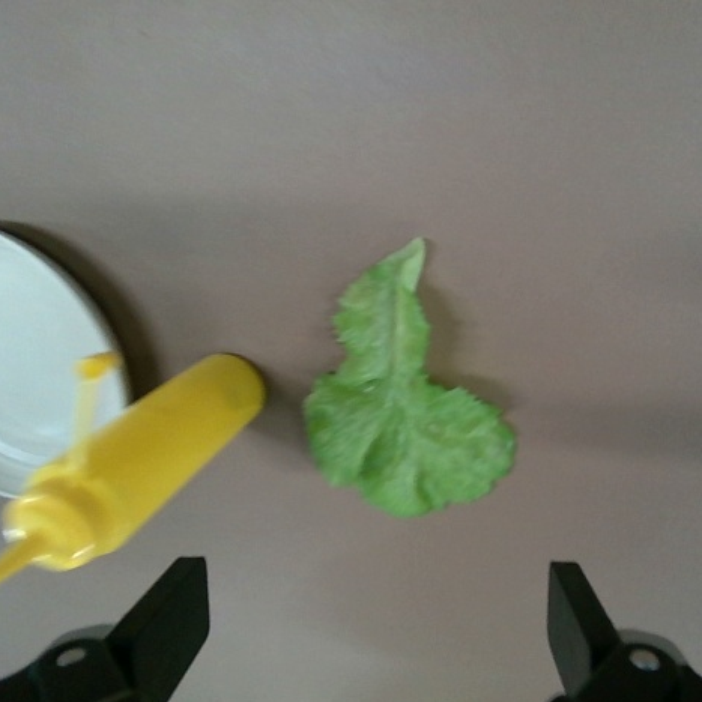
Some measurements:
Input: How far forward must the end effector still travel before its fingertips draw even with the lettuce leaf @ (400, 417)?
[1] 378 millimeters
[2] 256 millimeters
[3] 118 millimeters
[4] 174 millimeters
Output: 4
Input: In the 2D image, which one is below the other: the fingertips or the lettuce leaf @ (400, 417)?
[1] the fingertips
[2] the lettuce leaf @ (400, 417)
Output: 1
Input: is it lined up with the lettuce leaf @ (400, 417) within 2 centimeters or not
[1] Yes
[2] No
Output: 1
